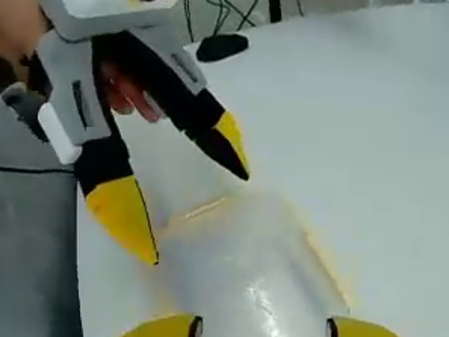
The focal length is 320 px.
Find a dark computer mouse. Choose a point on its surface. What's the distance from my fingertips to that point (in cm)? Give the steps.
Where the fingertips would meet: at (284, 293), depth ~ 12.8 cm
Dark computer mouse: at (216, 47), depth ~ 55.9 cm
Ahead = object depth - fingertip depth = 55.9 - 12.8 = 43.1 cm
Right of the fingertips ~ -8.6 cm
Down from the fingertips ~ -26.9 cm
Distance = sqrt(ahead**2 + right**2 + down**2) = sqrt(43.1**2 + (-8.6)**2 + (-26.9)**2) = 51.5 cm
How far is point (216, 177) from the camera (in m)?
0.35
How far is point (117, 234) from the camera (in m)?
0.14
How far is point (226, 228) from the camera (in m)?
0.30
